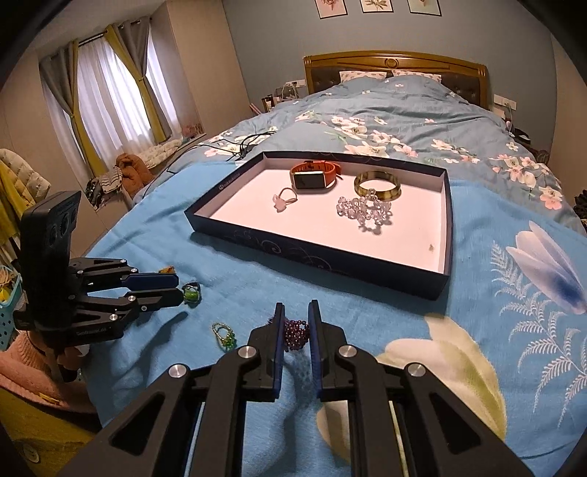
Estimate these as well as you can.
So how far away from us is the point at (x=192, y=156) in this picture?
82.9cm
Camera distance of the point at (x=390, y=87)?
117.1cm
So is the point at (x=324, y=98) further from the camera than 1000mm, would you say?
yep
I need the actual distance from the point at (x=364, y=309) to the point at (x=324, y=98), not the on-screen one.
176.8cm
